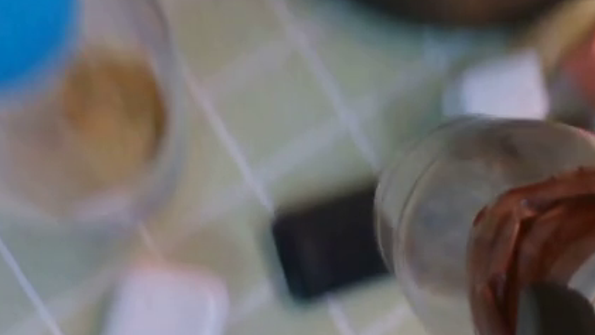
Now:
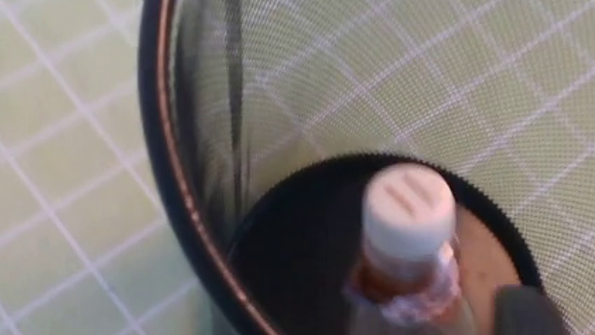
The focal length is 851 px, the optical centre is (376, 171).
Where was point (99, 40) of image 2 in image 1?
out of view
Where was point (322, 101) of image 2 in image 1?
out of view
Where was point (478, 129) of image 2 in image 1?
out of view
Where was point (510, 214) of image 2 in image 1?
out of view
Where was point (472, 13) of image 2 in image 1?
out of view
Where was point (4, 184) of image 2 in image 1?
out of view
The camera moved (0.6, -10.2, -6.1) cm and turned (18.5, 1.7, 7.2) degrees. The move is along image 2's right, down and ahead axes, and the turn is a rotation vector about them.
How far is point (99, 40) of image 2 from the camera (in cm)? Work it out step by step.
In image 1: out of view, so can't triangulate
Depth ≈ 52.3 cm
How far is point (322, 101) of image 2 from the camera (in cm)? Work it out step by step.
In image 1: out of view, so can't triangulate
Depth ≈ 52.8 cm
